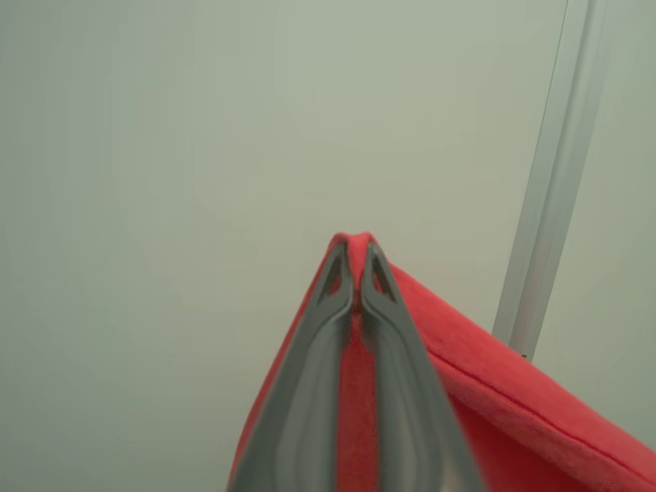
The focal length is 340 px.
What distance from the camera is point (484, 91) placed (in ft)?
1.072

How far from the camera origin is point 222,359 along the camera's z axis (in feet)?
1.061

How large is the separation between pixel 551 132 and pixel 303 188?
10.75 inches

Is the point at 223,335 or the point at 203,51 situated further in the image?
the point at 223,335

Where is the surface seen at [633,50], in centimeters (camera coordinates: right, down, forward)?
(32.6, -20.9, 32.2)

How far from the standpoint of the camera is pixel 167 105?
0.279 m

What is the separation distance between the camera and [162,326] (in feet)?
1.012

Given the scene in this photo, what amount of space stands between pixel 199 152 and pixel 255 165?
47 mm

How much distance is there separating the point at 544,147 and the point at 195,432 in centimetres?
46.1

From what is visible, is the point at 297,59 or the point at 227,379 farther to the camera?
the point at 227,379

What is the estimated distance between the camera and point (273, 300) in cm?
32.6

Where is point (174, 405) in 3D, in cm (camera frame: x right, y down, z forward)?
(-14.3, 14.9, 32.0)

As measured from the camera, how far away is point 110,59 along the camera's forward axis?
10.37 inches

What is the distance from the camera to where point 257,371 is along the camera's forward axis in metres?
0.332

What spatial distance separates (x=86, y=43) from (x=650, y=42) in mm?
543

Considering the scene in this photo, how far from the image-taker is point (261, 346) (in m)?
0.330
